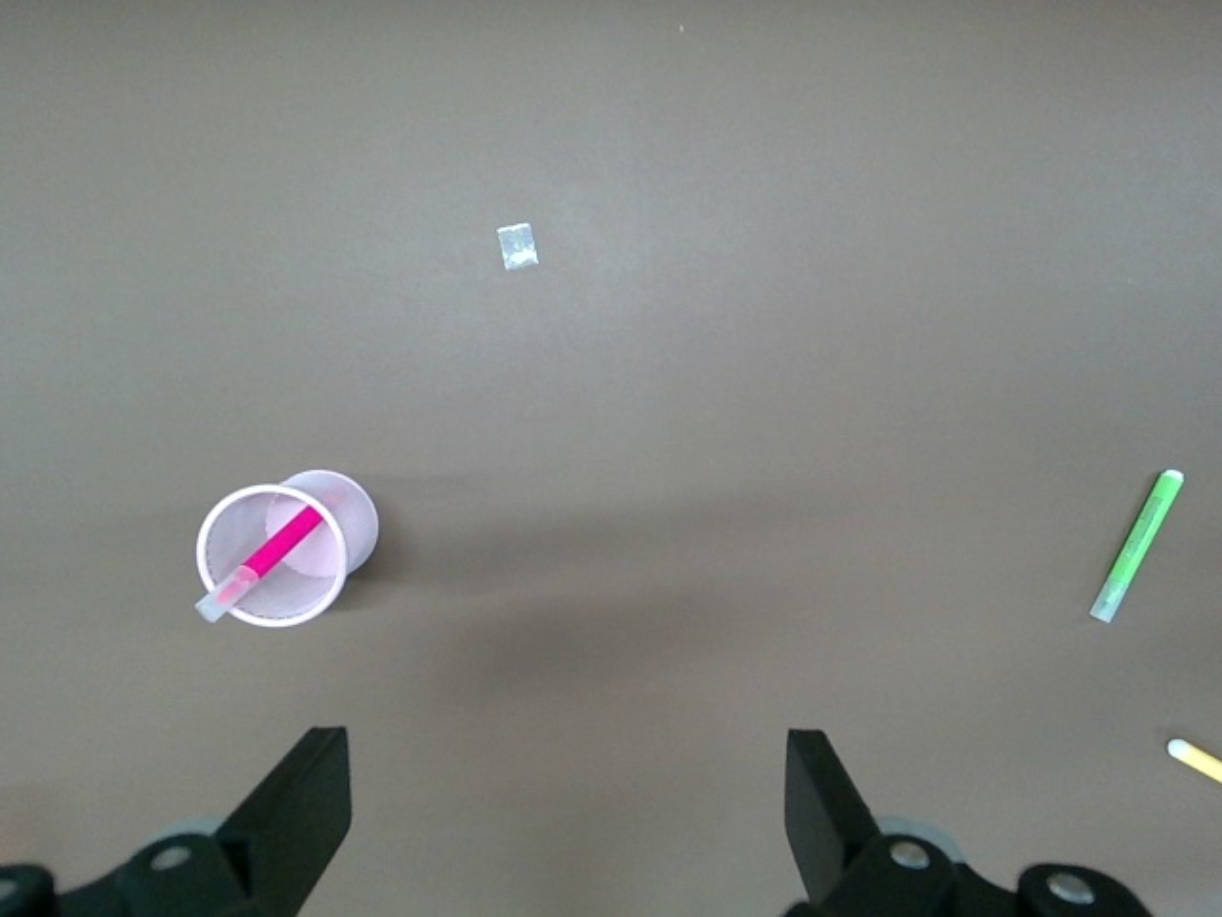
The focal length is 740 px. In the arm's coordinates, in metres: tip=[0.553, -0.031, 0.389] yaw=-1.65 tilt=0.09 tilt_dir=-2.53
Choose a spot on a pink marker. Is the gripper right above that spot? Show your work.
Pink marker: pixel (226, 593)
Where the gripper would land: (573, 469)
Error right in the picture: about -0.212 m
Error up in the picture: about -0.054 m
Picture right, in the arm's axes = (cos(yaw), sin(yaw)) = (cos(-1.65), sin(-1.65)) = (-0.079, -0.997)
Picture up, in the arm's axes = (-sin(yaw), cos(yaw)) = (0.997, -0.079)
Move = error right * picture right + error up * picture up = -0.212 * (-0.079, -0.997) + (-0.054) * (0.997, -0.079) = (-0.037, 0.216) m
New position = tip + move = (0.553, -0.031) + (-0.037, 0.216) = (0.516, 0.185) m
Length of the move = sqrt((-0.037)^2 + 0.216^2) = 0.219 m
Lined up (within 0.02 m)? 0.219 >= 0.02, so no
